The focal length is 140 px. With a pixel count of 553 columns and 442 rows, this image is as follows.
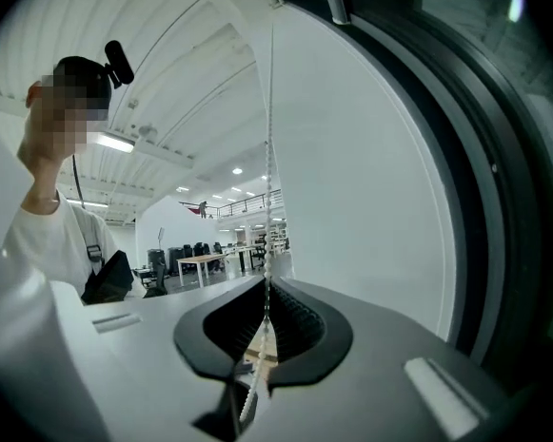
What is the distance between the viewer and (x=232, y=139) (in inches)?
67.30

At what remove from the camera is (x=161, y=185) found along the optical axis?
243.8cm

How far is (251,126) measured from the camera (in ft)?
5.188

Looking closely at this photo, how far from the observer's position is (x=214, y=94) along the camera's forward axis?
1061 mm

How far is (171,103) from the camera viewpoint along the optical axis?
38.97 inches

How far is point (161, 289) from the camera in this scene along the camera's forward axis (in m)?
2.240

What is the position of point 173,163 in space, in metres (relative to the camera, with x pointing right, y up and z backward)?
(-1.561, 0.855, -1.787)

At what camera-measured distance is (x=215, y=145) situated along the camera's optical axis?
1.823 m

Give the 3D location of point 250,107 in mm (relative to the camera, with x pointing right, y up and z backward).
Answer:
(-283, 1272, -1327)

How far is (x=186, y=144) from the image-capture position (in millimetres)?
1670

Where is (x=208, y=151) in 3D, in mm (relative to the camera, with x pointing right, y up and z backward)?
(-1012, 1037, -1879)

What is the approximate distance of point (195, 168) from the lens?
2.018 meters
